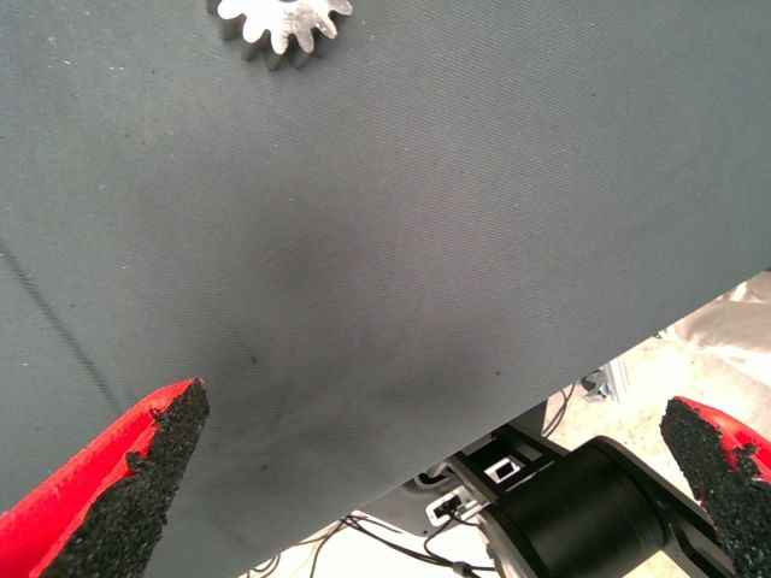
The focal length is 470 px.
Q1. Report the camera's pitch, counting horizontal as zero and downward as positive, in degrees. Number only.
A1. 67

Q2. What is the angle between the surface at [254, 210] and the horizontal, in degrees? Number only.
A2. 0

